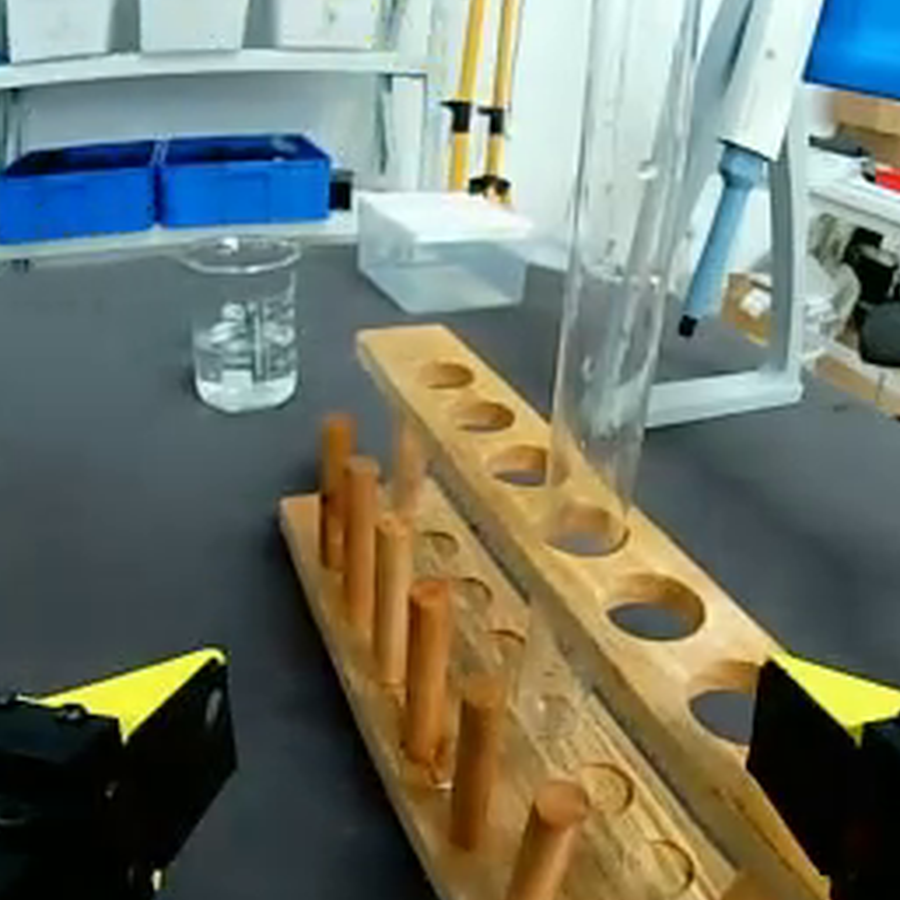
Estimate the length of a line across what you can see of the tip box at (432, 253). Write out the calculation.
Physical size: about 14.1 cm
Endpoints: (358, 253), (530, 253)
Size in pixels = 530 - 358 = 172 px
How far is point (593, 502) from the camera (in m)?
0.16
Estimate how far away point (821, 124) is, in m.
3.03
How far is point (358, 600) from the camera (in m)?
0.23
